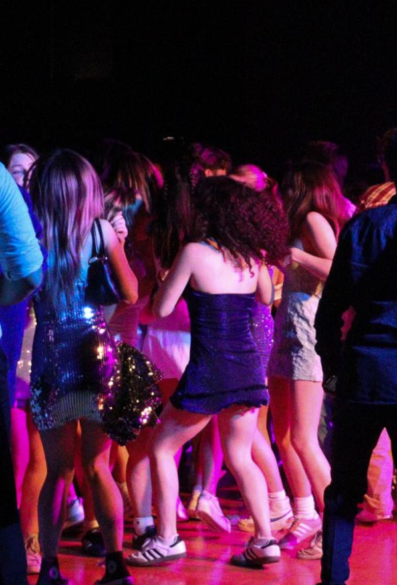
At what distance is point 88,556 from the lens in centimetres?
572

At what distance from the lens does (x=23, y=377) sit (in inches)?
211

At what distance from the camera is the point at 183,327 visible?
5827 mm

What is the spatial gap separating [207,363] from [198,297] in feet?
0.90

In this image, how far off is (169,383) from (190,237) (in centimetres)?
84

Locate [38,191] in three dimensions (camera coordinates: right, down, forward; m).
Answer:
(-0.59, -0.37, 4.86)

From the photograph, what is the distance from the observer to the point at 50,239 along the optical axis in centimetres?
486

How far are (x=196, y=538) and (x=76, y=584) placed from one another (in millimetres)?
918

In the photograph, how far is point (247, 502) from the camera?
17.9 ft

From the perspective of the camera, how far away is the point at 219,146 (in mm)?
12200

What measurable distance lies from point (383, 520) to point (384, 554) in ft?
2.51

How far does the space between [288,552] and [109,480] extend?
113 cm

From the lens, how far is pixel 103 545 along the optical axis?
5526mm

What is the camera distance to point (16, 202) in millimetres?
3564

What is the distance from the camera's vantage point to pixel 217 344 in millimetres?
5299

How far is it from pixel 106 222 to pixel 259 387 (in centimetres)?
97

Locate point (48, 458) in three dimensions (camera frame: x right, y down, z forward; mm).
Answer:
(-550, 609, 4859)

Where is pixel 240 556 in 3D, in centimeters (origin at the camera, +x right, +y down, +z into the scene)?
(18, 112, 558)
